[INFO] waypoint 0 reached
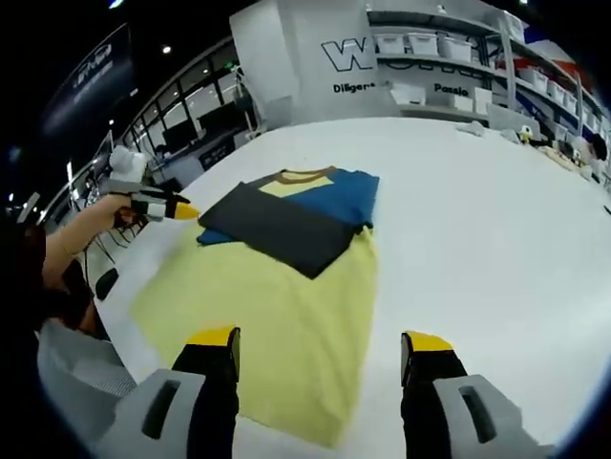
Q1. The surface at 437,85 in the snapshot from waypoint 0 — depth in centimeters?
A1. About 159 centimeters

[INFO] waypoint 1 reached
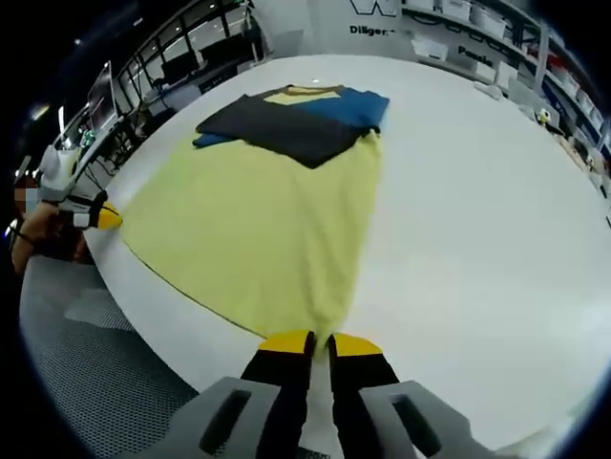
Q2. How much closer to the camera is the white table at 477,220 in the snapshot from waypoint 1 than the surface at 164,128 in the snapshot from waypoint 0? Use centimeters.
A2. 304 centimeters

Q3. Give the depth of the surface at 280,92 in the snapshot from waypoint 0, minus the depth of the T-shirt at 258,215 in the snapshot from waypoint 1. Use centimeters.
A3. 176 centimeters

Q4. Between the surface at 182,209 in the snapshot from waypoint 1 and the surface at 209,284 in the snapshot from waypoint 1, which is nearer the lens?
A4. The surface at 209,284 in the snapshot from waypoint 1

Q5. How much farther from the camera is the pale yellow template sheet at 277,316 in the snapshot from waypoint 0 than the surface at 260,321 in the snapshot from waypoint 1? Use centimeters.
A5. 7 centimeters

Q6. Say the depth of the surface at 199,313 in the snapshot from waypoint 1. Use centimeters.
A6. About 13 centimeters

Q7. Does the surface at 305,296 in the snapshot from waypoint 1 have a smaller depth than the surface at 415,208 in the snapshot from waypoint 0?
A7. Yes

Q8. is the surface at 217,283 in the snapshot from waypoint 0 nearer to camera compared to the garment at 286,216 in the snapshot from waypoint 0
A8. Yes

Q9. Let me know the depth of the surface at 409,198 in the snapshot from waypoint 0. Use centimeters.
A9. About 29 centimeters

